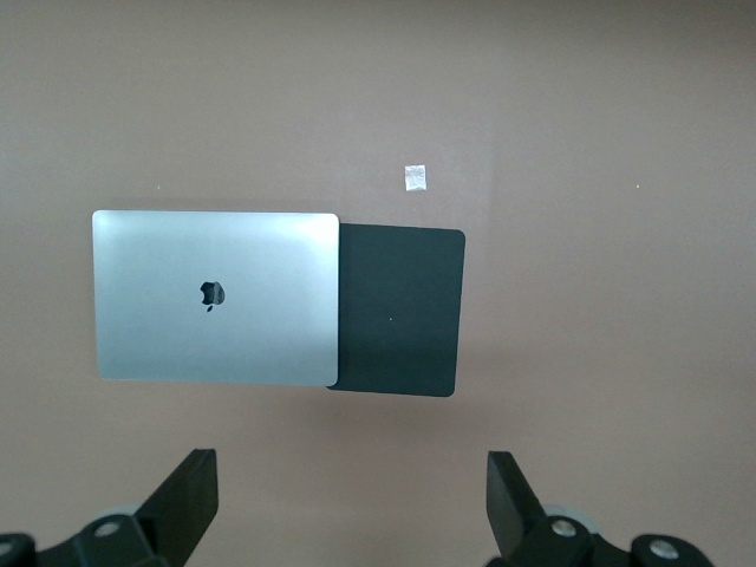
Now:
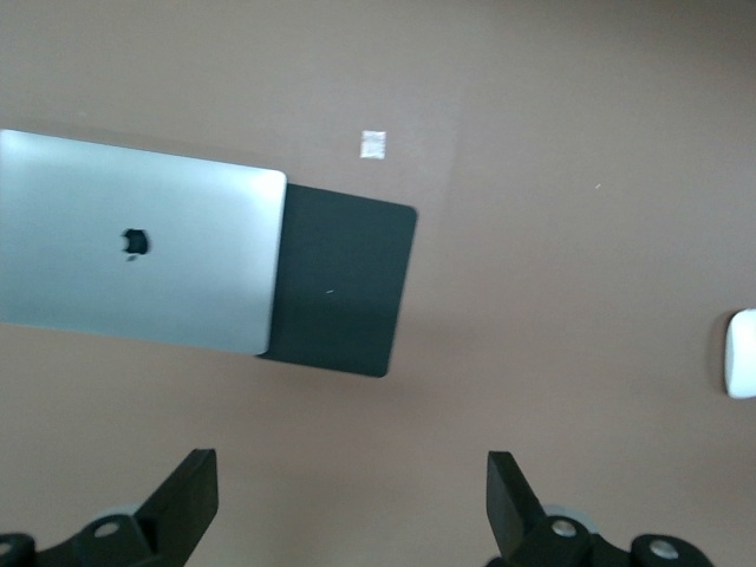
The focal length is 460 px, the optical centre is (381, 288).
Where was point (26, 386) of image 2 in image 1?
[126, 436]
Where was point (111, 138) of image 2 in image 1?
[183, 205]
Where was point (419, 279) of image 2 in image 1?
[474, 298]
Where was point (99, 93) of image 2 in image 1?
[170, 168]
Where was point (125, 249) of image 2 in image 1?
[202, 302]
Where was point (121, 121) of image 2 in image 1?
[190, 188]
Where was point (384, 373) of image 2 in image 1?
[451, 393]
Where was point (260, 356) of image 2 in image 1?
[331, 387]
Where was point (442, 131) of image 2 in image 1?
[478, 157]
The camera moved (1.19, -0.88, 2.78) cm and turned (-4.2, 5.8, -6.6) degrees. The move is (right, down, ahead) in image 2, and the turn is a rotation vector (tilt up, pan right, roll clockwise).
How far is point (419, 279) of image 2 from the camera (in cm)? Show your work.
Match in image 1: (474, 298)
Lens distortion: small
Corrected for the turn = (474, 298) rotated by (4.2, -5.8, 6.6) degrees = (427, 272)
Disparity in x = 427 − 419 = 8 px, too small to triangulate
Depth by eye ≈ 53.6 cm
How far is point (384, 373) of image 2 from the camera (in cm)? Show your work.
Match in image 1: (451, 393)
Lens distortion: small
Corrected for the turn = (451, 393) rotated by (4.2, -5.8, 6.6) degrees = (393, 362)
Disparity in y = 362 − 373 = -11 px
Pixels from centre = 362 − 288 = 74 px
Depth = (focal length × move down − pixels from centre × move ahead) / disparity = (460 × (-0.88) − 74 × 2.78) / (-11) = (-404.8 − 205.72) / (-11) = -610.52 / (-11) = 55.5 cm
